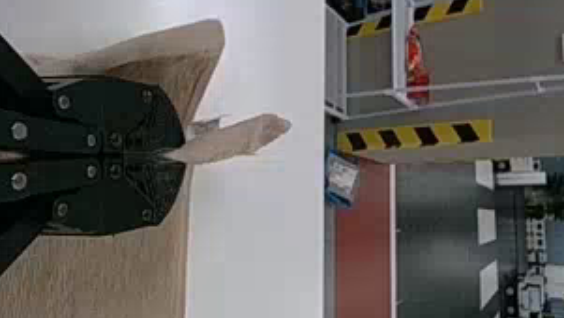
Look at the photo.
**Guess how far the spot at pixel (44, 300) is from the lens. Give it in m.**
around 0.22 m

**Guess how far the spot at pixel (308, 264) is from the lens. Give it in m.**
around 0.42 m

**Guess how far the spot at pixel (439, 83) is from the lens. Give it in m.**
around 1.91 m

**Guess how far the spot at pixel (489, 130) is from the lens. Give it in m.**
around 1.76 m

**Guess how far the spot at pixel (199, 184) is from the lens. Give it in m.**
around 0.31 m

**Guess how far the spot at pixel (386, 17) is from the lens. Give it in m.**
around 2.11 m

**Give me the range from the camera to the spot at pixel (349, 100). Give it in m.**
around 2.16 m

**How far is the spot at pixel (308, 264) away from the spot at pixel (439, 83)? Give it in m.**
around 1.73 m

